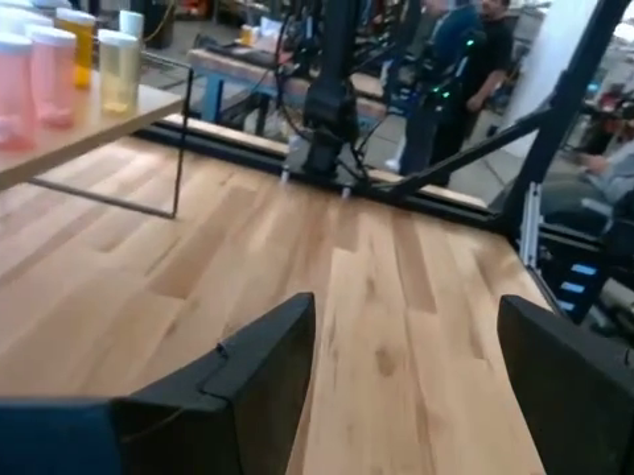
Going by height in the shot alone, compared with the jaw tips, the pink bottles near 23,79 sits higher.
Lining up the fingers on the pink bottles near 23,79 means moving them 213 mm left and 60 mm up.
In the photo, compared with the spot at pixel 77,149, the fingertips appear lower.
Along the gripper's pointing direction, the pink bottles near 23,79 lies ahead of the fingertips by 162 mm.
